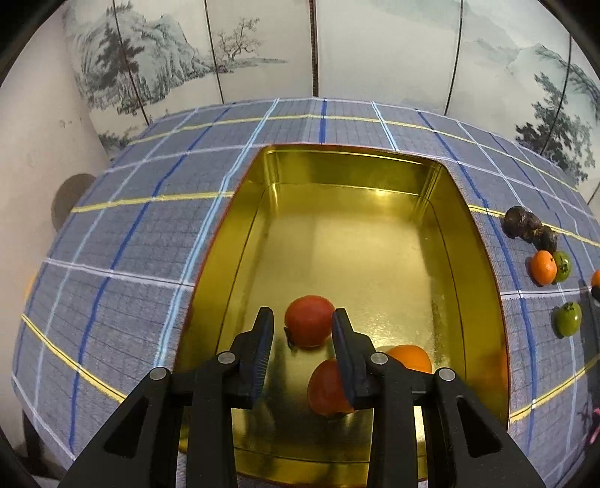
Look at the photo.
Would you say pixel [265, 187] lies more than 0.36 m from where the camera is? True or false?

False

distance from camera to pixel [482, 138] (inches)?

It's 13.2 in away.

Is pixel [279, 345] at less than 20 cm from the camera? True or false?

True

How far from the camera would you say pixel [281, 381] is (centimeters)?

About 12.8 cm from the camera.

